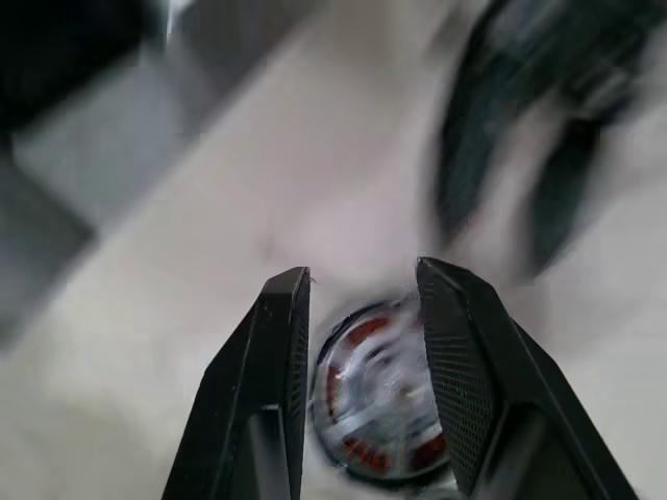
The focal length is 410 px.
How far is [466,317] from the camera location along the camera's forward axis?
7.0 cm

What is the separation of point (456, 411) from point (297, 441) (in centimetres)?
3.0

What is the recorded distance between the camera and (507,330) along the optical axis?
0.067 m

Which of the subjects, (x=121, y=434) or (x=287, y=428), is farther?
(x=121, y=434)

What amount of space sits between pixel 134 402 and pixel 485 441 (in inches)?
7.66

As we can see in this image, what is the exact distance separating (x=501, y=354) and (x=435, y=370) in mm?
28

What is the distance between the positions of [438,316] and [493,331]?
0.059 ft

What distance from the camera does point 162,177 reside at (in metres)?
0.221

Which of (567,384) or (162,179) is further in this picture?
(162,179)

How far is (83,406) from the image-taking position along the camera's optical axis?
0.202 meters

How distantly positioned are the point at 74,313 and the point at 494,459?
0.697 ft

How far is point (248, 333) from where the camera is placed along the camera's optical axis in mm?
70

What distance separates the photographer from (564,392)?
0.197 feet

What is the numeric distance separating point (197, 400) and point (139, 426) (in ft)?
0.577

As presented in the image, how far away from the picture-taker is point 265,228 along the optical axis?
0.226 meters

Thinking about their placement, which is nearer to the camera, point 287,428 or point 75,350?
point 287,428

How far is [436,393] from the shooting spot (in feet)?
0.294

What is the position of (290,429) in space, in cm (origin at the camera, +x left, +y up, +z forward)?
(0.6, -2.8, 6.3)

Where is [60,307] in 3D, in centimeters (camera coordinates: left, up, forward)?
(13.6, -3.0, 20.6)

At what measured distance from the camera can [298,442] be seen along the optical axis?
0.222ft

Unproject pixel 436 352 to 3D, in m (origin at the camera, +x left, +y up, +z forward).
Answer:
(-0.023, -0.022, 0.087)
